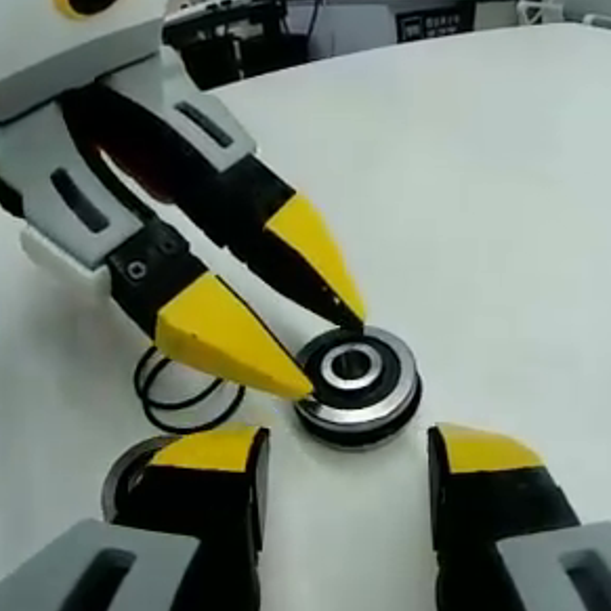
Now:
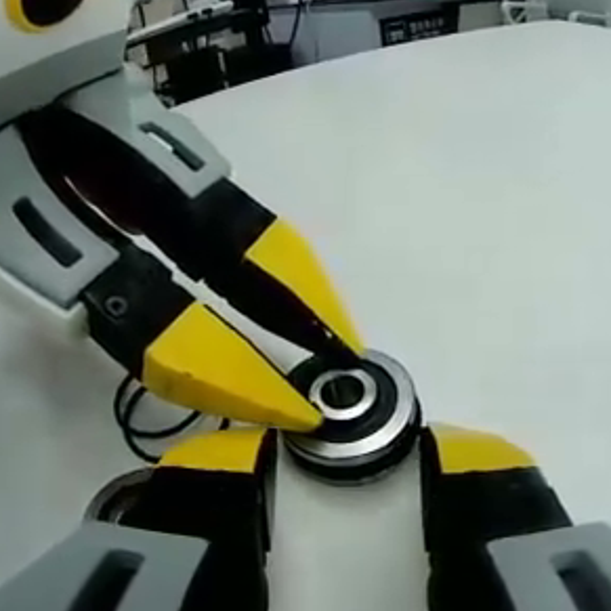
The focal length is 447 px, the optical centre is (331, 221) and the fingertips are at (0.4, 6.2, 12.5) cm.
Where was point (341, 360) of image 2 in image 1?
[349, 331]
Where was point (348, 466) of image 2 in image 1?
[352, 432]
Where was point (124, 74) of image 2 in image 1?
[160, 58]
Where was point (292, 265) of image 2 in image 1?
[309, 237]
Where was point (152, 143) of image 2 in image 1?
[184, 121]
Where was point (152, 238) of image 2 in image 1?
[181, 206]
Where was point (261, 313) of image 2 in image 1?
[277, 279]
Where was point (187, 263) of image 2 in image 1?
[213, 230]
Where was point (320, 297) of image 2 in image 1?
[332, 268]
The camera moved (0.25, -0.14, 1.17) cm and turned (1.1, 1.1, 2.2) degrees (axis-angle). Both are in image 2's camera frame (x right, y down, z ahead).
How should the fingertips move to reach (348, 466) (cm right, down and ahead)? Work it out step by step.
Same point in image 1: (352, 432)
Lens distortion: too large to triangulate
Depth ≈ 10.9 cm
Right of the camera ≈ 0.4 cm
Down from the camera ≈ 6.7 cm
Offset = (right, down, depth) − fingertips = (0.4, 6.7, 10.9) − (0.4, 6.2, 12.5) = (0.0, 0.5, -1.6) cm
Would closing now pinch that exact spot? yes
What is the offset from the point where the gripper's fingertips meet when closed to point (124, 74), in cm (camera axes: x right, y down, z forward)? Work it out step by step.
Same point in image 1: (160, 58)
Lens distortion: too large to triangulate
Depth ≈ 14.5 cm
Right of the camera ≈ -7.6 cm
Down from the camera ≈ -5.4 cm
Offset = (right, down, depth) − fingertips = (-7.6, -5.4, 14.5) − (0.4, 6.2, 12.5) = (-8.0, -11.6, 2.0) cm
Would closing now pinch that exact spot? no
